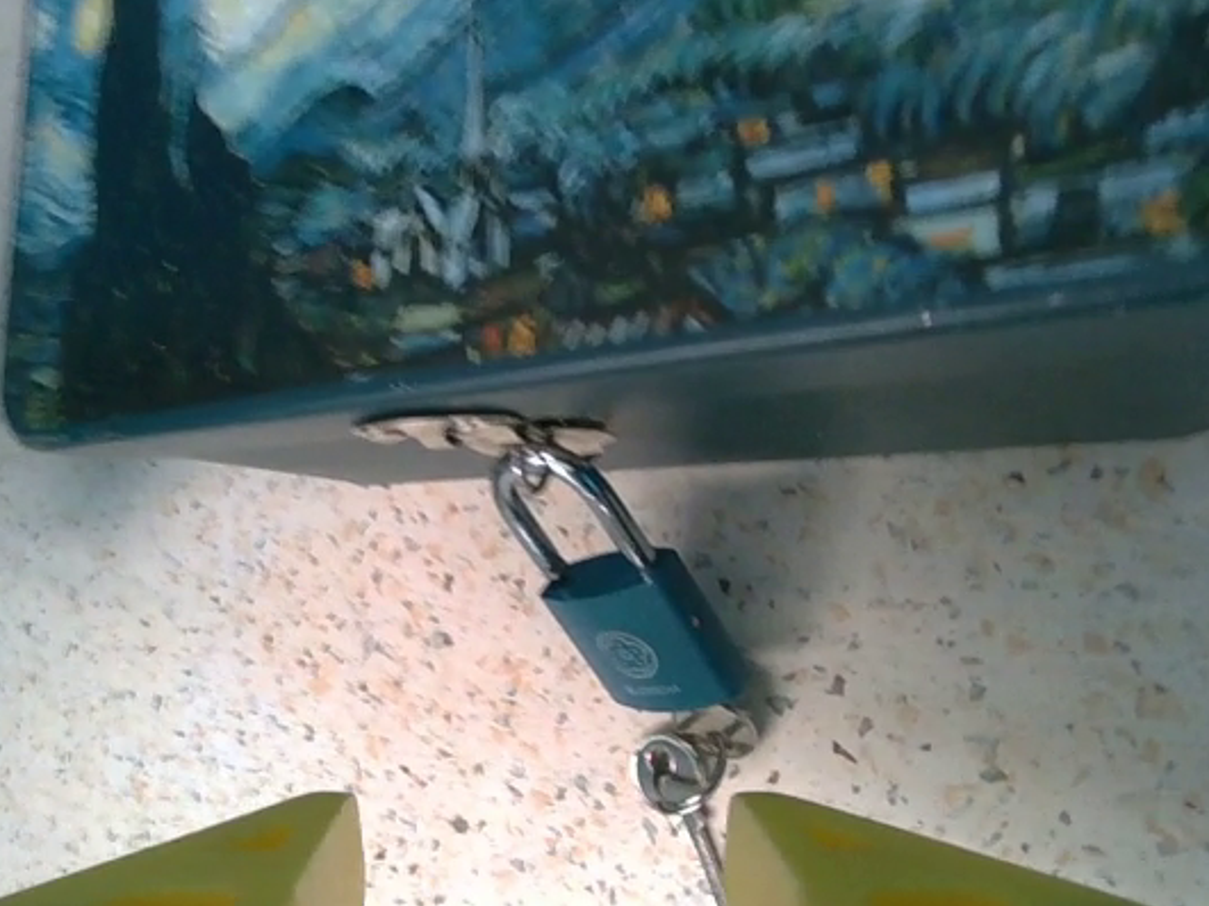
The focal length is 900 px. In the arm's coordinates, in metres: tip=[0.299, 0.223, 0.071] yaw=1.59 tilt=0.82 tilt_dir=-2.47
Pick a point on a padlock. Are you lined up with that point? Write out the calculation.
Padlock: at (634, 611)
Spot straight below the gripper: (752, 767)
Gap right in the image ≈ -0.006 m
Gap up in the image ≈ 0.024 m
Image right, in the arm's axes = (cos(yaw), sin(yaw)) = (cos(1.59), sin(1.59)) = (-0.019, 1.000)
Image up, in the arm's axes = (-sin(yaw), cos(yaw)) = (-1.000, -0.019)
Move = gap right · image right + gap up · image up = -0.006 · (-0.019, 1.000) + 0.024 · (-1.000, -0.019) = (-0.024, -0.006) m
New position = tip + move = (0.299, 0.223) + (-0.024, -0.006) = (0.275, 0.217) m
Length of the move = √((-0.024)² + (-0.006)²) = 0.025 m
Lined up (within 0.02 m)? 0.025 ≥ 0.02, so no
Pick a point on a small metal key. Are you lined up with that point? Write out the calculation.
Small metal key: at (679, 768)
Spot straight below the gripper: (752, 767)
Gap right in the image ≈ -0.012 m
Gap up in the image ≈ -0.001 m
Image right, in the arm's axes = (cos(yaw), sin(yaw)) = (cos(1.59), sin(1.59)) = (-0.019, 1.000)
Image up, in the arm's axes = (-sin(yaw), cos(yaw)) = (-1.000, -0.019)
Move = gap right · image right + gap up · image up = -0.012 · (-0.019, 1.000) + (-0.001) · (-1.000, -0.019) = (0.001, -0.012) m
New position = tip + move = (0.299, 0.223) + (0.001, -0.012) = (0.300, 0.211) m
Length of the move = √(0.001² + (-0.012)²) = 0.012 m
Lined up (within 0.02 m)? 0.012 < 0.02, so yes
